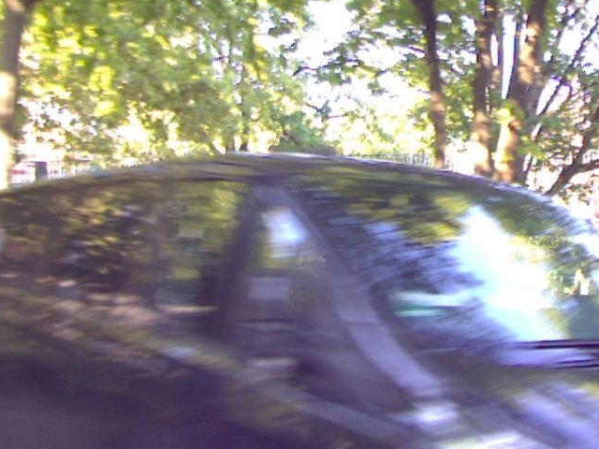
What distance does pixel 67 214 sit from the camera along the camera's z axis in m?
4.40

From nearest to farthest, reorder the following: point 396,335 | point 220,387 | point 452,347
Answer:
point 452,347
point 396,335
point 220,387

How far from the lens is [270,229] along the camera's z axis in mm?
4067

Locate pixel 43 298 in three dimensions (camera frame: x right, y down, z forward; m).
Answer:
(-1.16, 0.33, 4.32)

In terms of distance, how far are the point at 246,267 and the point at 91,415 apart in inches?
43.3

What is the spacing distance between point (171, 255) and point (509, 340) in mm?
1396

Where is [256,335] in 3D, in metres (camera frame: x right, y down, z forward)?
(-0.12, 0.31, 2.71)

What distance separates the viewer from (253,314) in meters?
2.74

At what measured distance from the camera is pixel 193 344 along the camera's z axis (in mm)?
3164

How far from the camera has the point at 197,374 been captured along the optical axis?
10.2ft

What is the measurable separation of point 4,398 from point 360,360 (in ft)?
9.09

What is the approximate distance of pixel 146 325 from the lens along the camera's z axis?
3.45m

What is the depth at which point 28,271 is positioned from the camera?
4.61m

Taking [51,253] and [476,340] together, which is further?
[51,253]

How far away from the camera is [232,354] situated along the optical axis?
2876 mm

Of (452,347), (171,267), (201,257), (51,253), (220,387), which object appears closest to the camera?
(452,347)

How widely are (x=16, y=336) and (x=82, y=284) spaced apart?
2.28 feet

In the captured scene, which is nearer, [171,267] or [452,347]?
[452,347]

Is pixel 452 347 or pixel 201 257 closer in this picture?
pixel 452 347

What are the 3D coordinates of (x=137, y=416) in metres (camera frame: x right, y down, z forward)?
(-0.60, 0.69, 3.47)

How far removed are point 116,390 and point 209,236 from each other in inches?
26.1

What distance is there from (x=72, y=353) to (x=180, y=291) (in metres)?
0.85

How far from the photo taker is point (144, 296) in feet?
11.7
